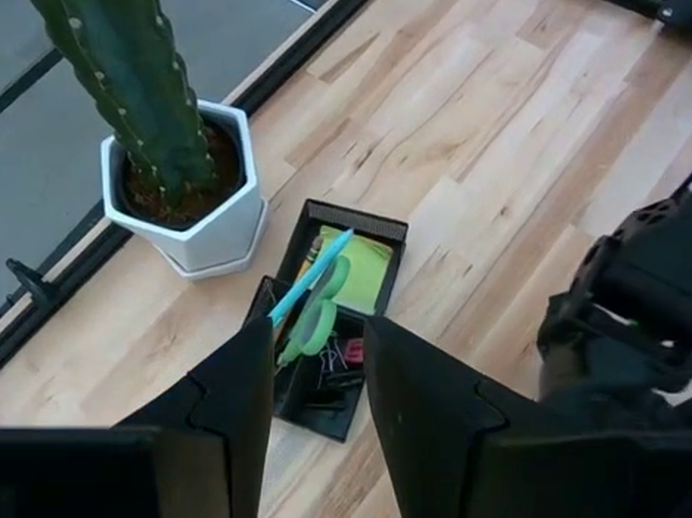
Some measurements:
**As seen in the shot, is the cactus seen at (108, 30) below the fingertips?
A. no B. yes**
A. no

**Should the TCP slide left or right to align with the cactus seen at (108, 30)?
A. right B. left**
B. left

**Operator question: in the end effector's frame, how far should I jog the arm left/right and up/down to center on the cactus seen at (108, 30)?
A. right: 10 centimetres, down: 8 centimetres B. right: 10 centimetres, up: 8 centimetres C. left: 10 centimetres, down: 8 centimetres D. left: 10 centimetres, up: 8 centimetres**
D. left: 10 centimetres, up: 8 centimetres

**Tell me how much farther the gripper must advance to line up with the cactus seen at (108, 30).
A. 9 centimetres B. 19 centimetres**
B. 19 centimetres

